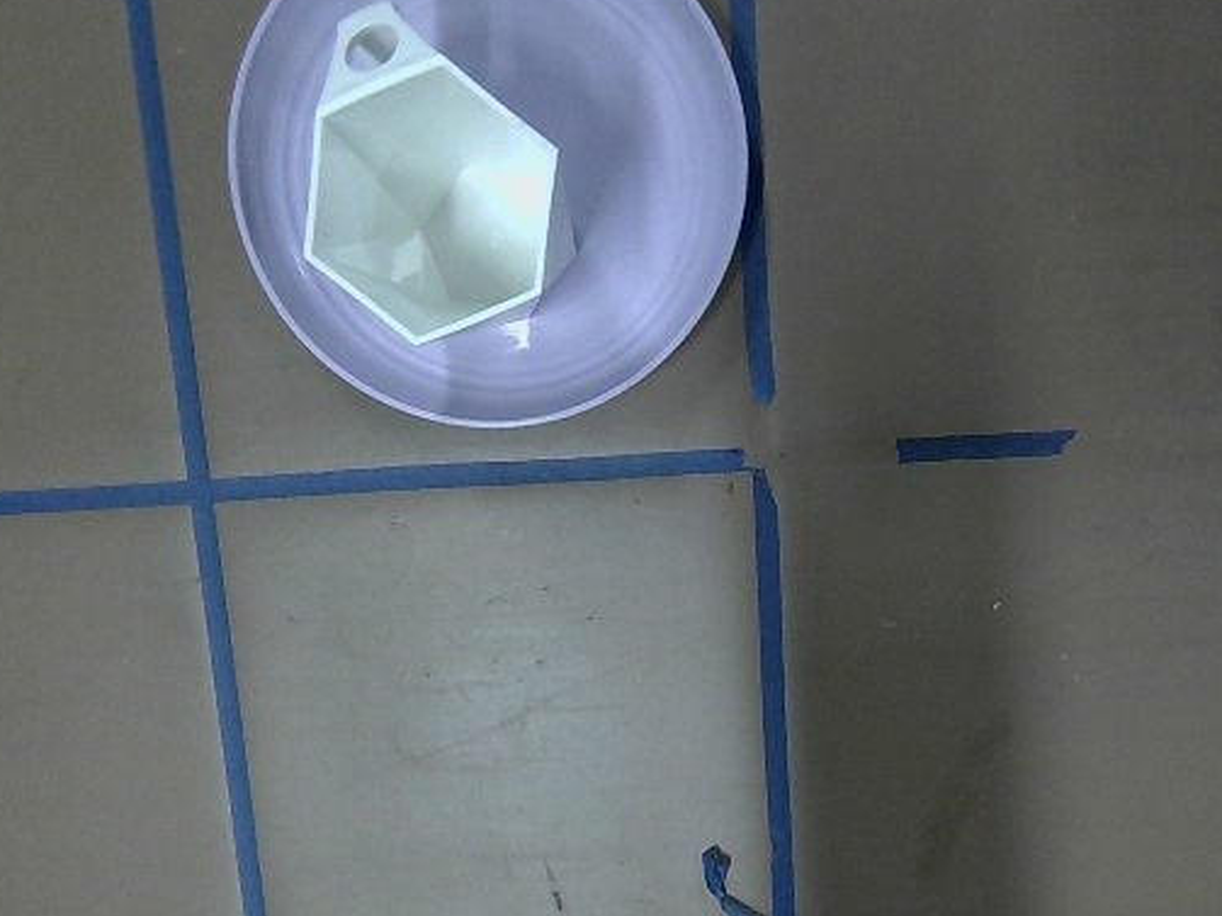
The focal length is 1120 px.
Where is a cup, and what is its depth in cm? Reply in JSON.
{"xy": [431, 212], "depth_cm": 45.0}
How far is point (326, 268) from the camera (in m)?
0.368
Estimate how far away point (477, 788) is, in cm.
50.0
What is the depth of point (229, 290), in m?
0.464
